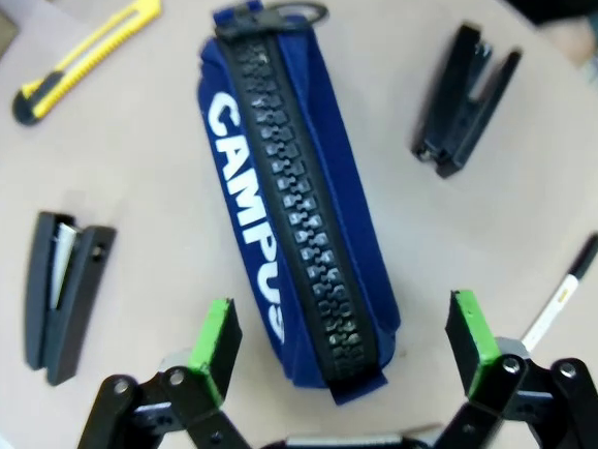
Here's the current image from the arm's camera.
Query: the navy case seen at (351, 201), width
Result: 3.3 inches.
